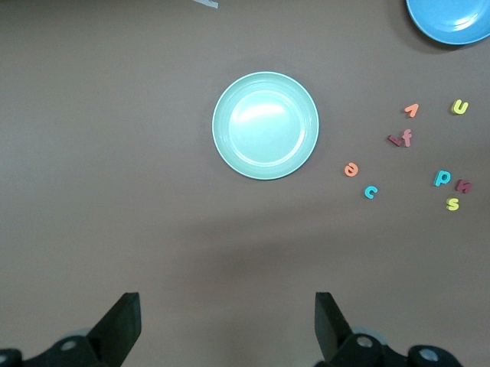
[INFO] object width the blue plate at (x=266, y=115): 8 inches
